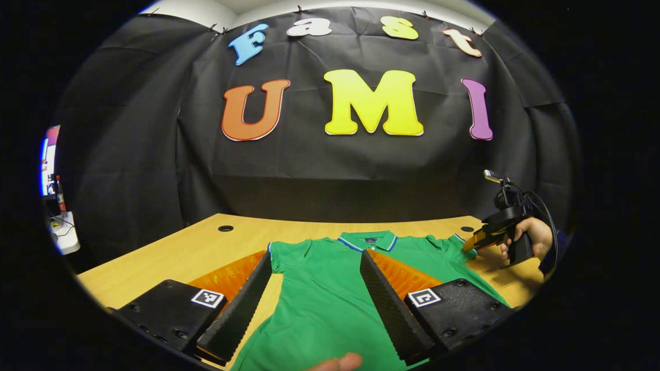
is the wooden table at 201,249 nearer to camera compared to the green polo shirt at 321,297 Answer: nope
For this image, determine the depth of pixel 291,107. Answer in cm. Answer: approx. 59.6 centimeters
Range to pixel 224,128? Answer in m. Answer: approx. 0.611 meters
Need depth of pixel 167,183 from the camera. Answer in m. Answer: approx. 0.558 meters
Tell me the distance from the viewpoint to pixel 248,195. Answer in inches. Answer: approx. 24.7 inches
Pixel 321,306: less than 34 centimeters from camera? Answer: yep
